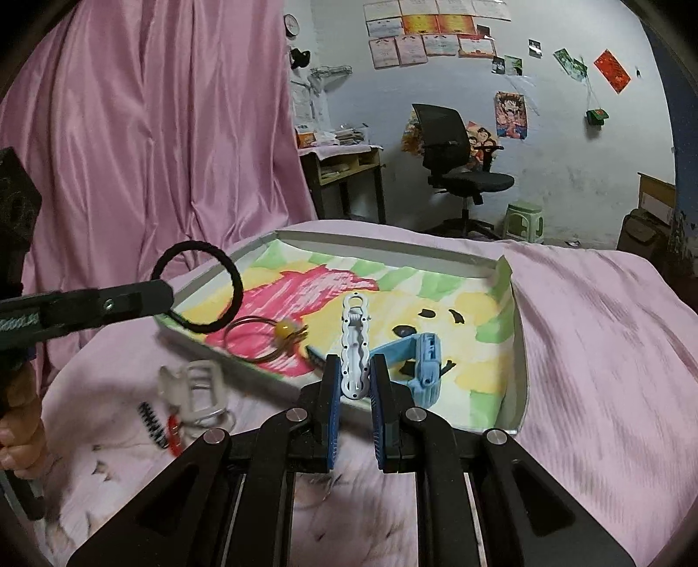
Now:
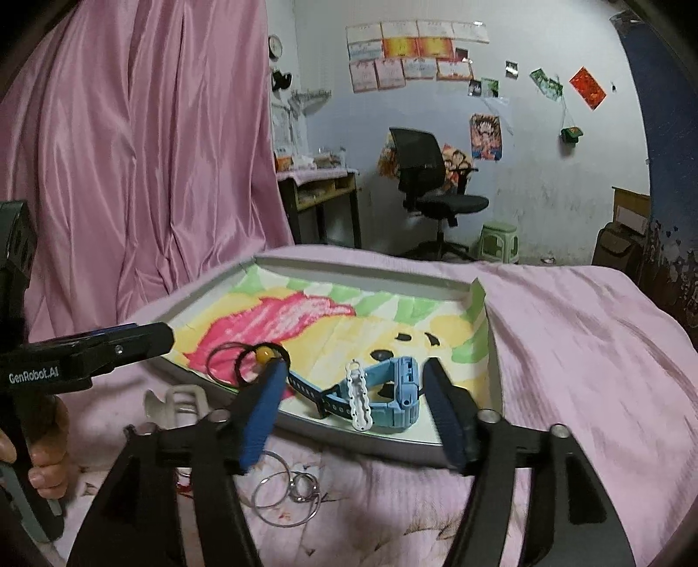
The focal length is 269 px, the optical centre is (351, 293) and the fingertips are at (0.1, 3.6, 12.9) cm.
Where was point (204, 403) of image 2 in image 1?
[220, 379]
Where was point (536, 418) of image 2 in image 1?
[559, 403]
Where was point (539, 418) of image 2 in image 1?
[562, 404]
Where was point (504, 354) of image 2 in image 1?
[530, 334]
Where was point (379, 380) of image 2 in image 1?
[401, 357]
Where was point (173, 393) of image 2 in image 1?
[188, 368]
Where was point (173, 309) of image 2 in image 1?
[193, 284]
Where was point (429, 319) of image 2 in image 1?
[454, 295]
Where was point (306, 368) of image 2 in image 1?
[326, 343]
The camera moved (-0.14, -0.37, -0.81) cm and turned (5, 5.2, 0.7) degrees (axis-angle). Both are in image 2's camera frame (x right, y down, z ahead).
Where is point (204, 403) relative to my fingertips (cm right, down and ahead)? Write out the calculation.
Same point in image 1: (220, 379)
Lens distortion: too large to triangulate
Depth by eye ≈ 17.1 cm
Right of the camera ≈ -11.2 cm
Down from the camera ≈ 8.4 cm
Offset = (right, down, depth) - fingertips = (-11.2, 8.4, 17.1) - (0.1, 3.6, 12.9) = (-11.3, 4.8, 4.2) cm
If I closed now, would that point be between the fingertips? no
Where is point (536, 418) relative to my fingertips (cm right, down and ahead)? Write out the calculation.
Same point in image 1: (559, 403)
Lens distortion: too large to triangulate
Depth by eye ≈ 15.9 cm
Right of the camera ≈ 14.9 cm
Down from the camera ≈ 10.0 cm
Offset = (right, down, depth) - fingertips = (14.9, 10.0, 15.9) - (0.1, 3.6, 12.9) = (14.8, 6.4, 3.0) cm
If I closed now, would that point be between the fingertips? no
